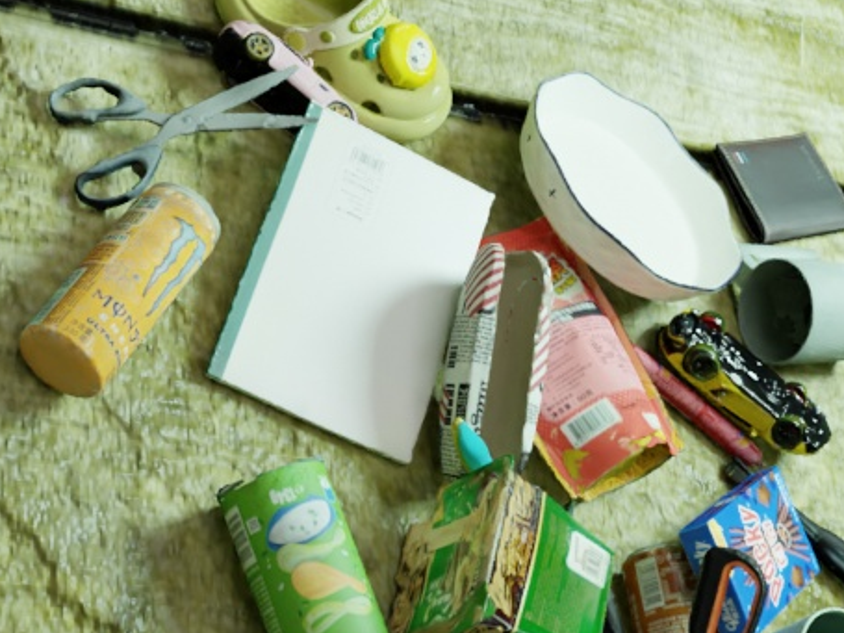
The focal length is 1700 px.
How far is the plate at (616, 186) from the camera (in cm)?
128.5
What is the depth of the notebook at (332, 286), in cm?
113.8
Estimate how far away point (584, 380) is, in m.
1.17
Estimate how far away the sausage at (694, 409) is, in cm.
127.7
